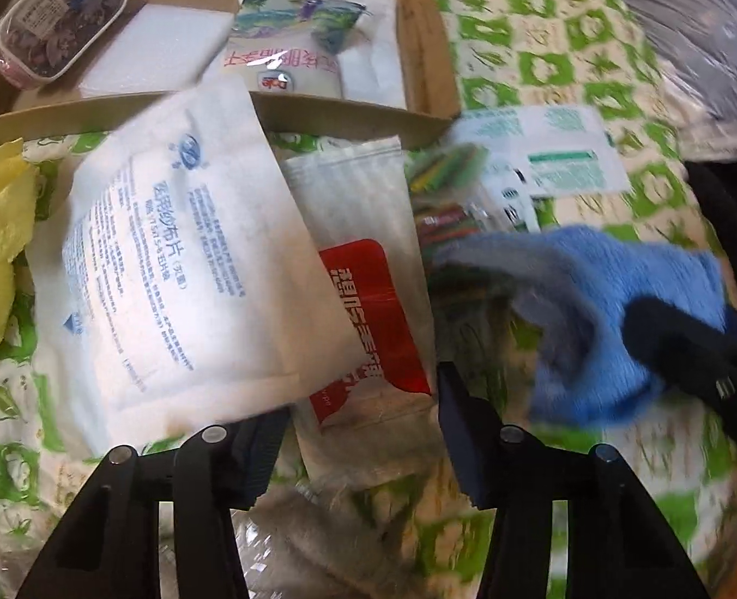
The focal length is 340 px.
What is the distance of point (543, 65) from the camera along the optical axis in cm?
18.4

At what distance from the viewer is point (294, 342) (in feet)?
0.319

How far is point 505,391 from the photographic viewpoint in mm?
142

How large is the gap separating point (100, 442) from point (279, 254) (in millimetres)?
109

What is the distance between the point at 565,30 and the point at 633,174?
0.458 ft

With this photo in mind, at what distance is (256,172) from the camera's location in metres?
0.103

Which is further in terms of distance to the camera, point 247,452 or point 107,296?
point 107,296

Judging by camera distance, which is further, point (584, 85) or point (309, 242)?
point (584, 85)

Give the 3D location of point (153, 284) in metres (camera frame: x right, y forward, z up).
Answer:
(-0.069, 0.092, 0.004)

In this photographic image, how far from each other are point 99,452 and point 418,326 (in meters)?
0.139

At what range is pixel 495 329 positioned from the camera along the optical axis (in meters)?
0.148

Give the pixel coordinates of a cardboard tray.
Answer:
(423, 35)

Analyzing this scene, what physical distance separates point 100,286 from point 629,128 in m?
0.306

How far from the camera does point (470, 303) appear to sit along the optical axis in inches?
5.75

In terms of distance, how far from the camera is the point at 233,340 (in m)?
0.095

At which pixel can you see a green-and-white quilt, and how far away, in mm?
(559, 35), 173 mm

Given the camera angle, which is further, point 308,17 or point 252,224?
point 308,17

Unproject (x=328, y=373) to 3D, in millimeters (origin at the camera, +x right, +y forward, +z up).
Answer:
(-12, 99, -22)

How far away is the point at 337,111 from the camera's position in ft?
0.423

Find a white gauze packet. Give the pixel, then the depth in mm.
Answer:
[183, 253], 94 mm

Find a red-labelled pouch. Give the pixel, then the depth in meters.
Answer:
(368, 318), 0.107 meters
